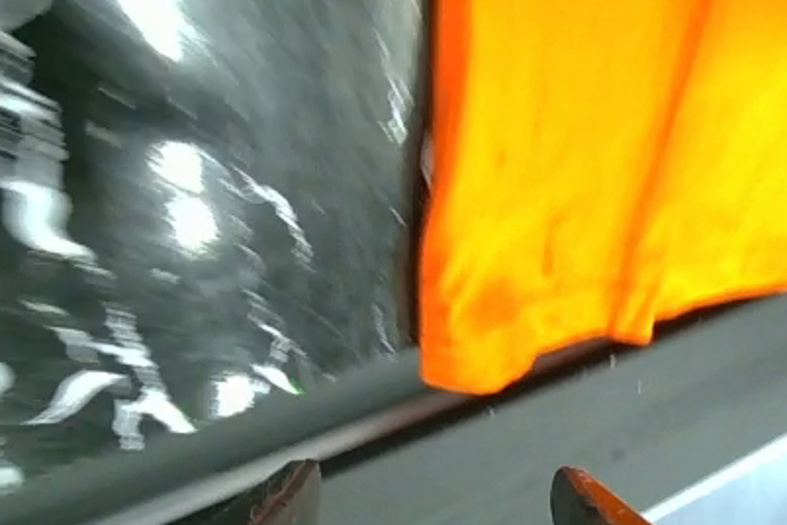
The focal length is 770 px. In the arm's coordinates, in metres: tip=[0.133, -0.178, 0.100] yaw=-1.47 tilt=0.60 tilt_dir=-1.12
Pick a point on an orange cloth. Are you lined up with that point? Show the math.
Orange cloth: pixel (662, 71)
Where the gripper would land if it went straight down: (254, 263)
Gap right in the picture: about 0.140 m
Gap up in the picture: about 0.033 m
Picture right, in the arm's axes = (cos(yaw), sin(yaw)) = (cos(-1.47), sin(-1.47)) = (0.101, -0.995)
Picture up, in the arm's axes = (-sin(yaw), cos(yaw)) = (0.995, 0.101)
Move = gap right * picture right + gap up * picture up = 0.140 * (0.101, -0.995) + 0.033 * (0.995, 0.101) = (0.047, -0.136) m
Goal = tip + move = (0.133, -0.178) + (0.047, -0.136) = (0.180, -0.314) m
Length of the move = sqrt(0.047^2 + (-0.136)^2) = 0.144 m
Lined up (within 0.02 m)? 0.144 >= 0.02, so no
